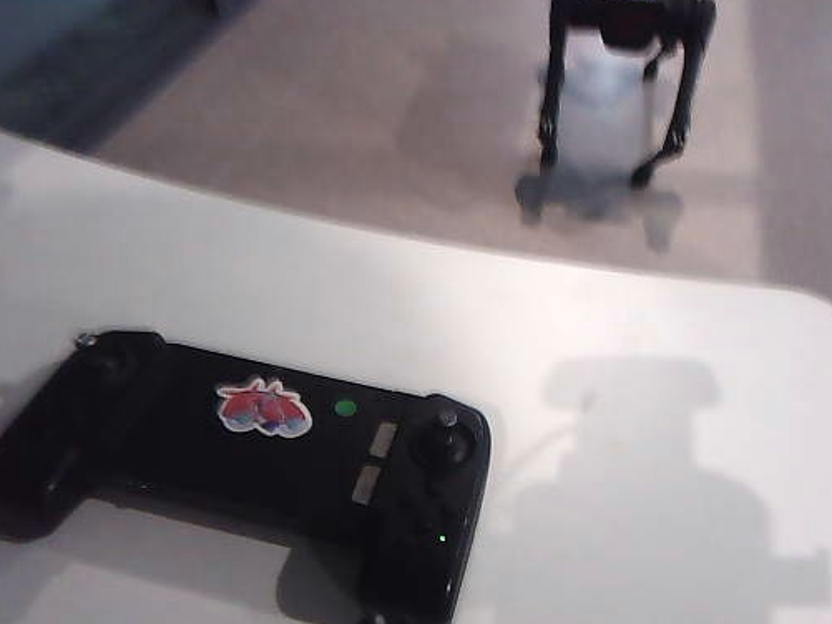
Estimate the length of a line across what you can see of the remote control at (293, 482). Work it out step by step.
True span ≈ 21.1 cm
Edges: (20, 414), (474, 528)
Span in the image = √((474 - 20)² + (528 - 414)²) = 468 px
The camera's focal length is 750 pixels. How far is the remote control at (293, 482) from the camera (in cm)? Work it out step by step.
Depth = focal length × true span / span in the image = 750 × 21.1 / 468 = 33.8 cm
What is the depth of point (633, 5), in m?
1.432
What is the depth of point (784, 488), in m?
0.376
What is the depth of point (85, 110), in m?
1.779
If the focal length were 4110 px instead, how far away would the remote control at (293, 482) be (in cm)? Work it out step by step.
Depth = focal length × true span / span in the image = 4110 × 21.1 / 468 = 185.3 cm
